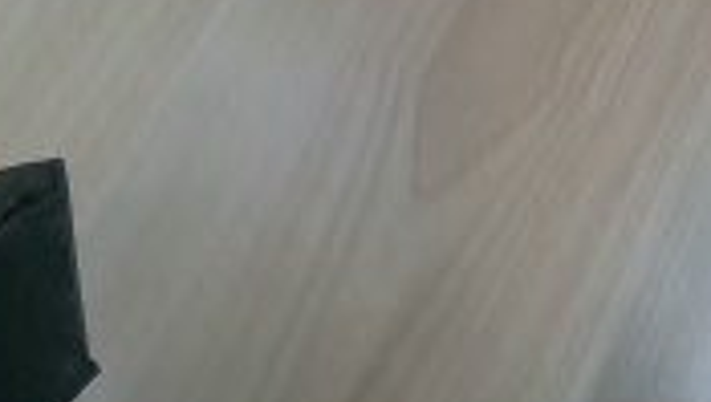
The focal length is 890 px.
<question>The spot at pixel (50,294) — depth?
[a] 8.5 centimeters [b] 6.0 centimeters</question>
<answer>[a] 8.5 centimeters</answer>
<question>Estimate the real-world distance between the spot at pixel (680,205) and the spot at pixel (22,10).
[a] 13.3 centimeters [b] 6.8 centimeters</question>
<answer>[a] 13.3 centimeters</answer>
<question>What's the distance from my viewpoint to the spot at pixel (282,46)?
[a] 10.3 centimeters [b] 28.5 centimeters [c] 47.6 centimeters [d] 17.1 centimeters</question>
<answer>[d] 17.1 centimeters</answer>
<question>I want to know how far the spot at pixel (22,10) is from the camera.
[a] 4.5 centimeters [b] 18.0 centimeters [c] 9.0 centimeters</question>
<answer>[b] 18.0 centimeters</answer>
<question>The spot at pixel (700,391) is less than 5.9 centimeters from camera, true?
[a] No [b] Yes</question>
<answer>[a] No</answer>
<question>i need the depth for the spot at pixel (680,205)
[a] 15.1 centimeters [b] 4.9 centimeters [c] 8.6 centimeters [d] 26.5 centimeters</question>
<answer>[a] 15.1 centimeters</answer>
